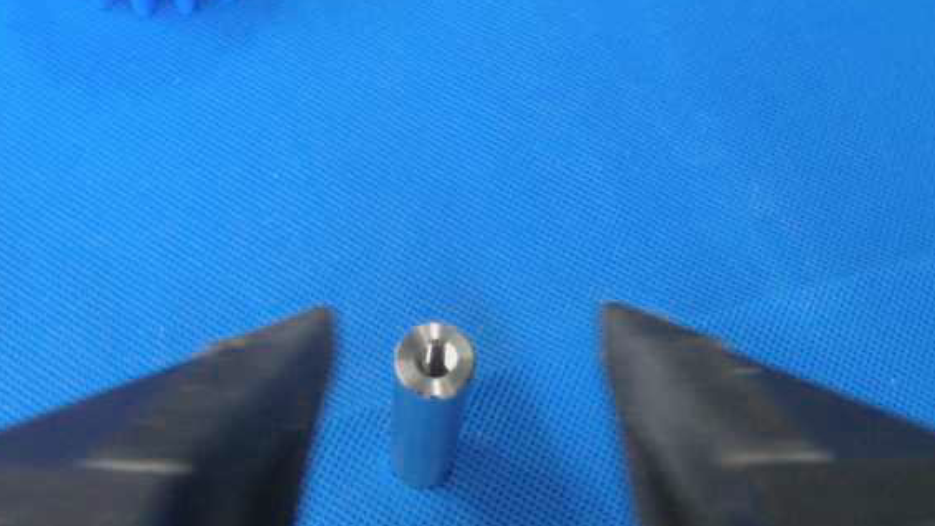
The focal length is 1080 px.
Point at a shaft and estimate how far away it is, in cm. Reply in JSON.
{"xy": [431, 406], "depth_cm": 15.4}
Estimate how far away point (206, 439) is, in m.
0.110
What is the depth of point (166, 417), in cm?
11.1
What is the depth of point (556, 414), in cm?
20.2
